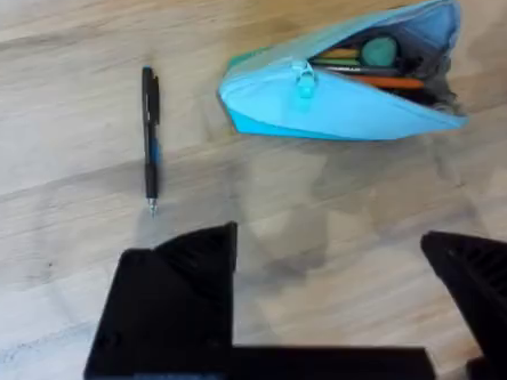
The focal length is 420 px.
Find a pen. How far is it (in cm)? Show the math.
Position in the image: (151, 82)
Opposite edges: (150, 67), (150, 210)
Span in pixels = 210 - 67 = 143 px
Physical span ≈ 13.9 cm
Depth = focal length * physical span / span in pixels = 420 * 13.9 / 143 = 40.8 cm
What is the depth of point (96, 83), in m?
0.402
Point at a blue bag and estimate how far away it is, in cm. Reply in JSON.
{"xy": [288, 98], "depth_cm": 37.1}
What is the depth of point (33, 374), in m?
0.391
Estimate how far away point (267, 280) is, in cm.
43.4
